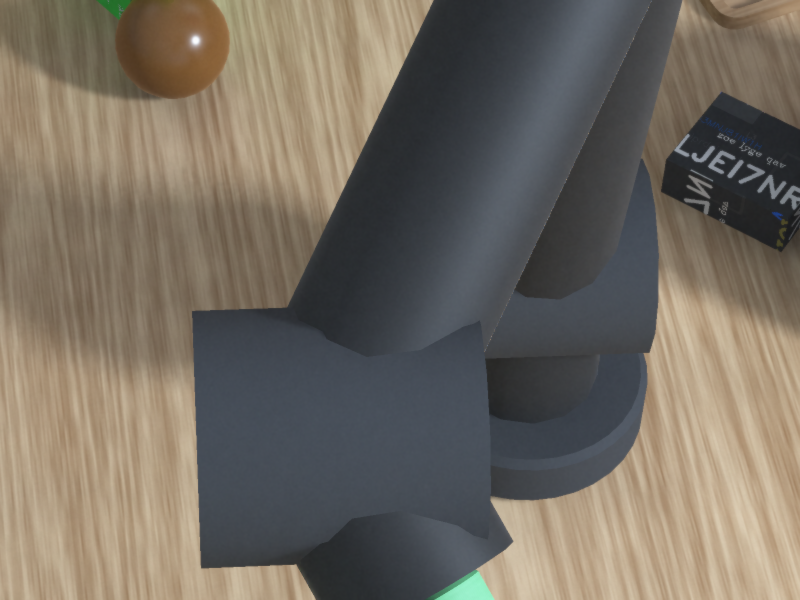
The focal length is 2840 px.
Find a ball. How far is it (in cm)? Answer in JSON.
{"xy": [172, 45], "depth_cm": 162.3}
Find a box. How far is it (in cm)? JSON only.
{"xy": [740, 171], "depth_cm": 161.3}
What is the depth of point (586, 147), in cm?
126.0
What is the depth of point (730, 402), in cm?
154.6
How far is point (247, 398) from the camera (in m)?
1.05
